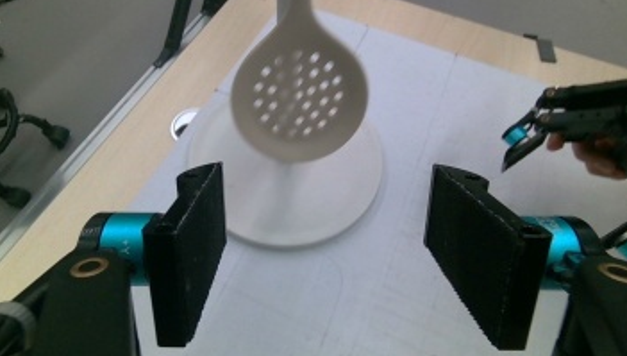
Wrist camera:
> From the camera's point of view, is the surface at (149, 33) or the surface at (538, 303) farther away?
surface at (149, 33)
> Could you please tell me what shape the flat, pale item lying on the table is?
It is round, like a disc.
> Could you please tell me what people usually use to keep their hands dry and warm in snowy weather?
Gloves or mittens.
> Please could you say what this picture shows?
It shows a gripper's view of a pale perforated utensil above a round, flat item on a white-covered table.
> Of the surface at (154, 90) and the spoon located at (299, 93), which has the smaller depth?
spoon located at (299, 93)
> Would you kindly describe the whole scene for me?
A light-coloured slotted utensil is held above a pale plate-like item on a table with a white covering and a wood-toned edge. Black gripper jaws with bright blue parts frame the view on both sides. Part of a hand and another black and blue device can be seen at the right, and some black equipment and cables are at the left.
